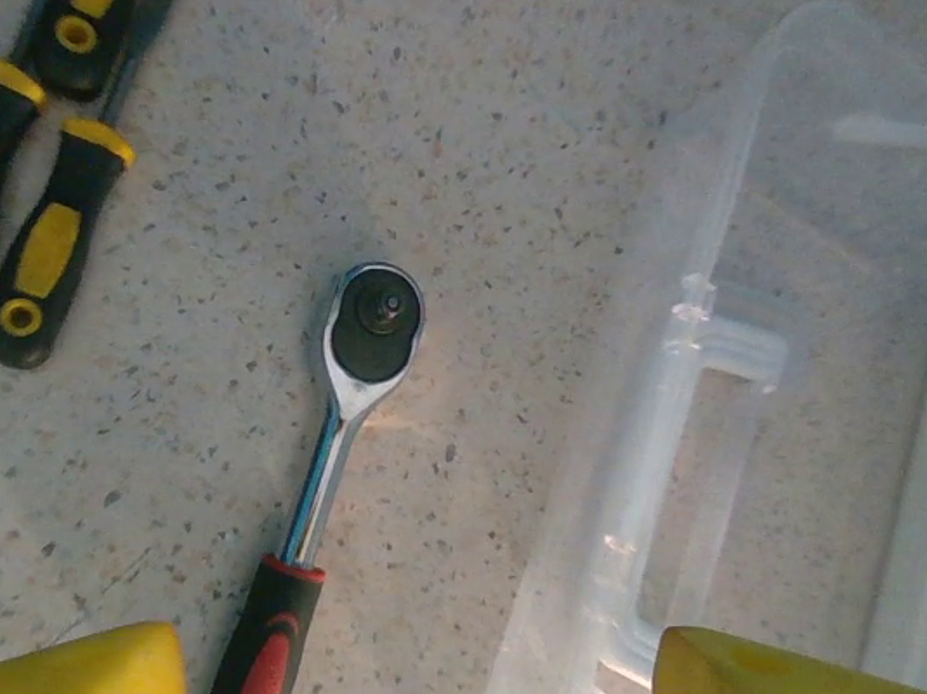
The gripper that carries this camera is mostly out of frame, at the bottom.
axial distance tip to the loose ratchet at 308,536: 7.6 cm.
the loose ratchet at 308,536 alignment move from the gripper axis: 2.9 cm to the left; 3.7 cm down.
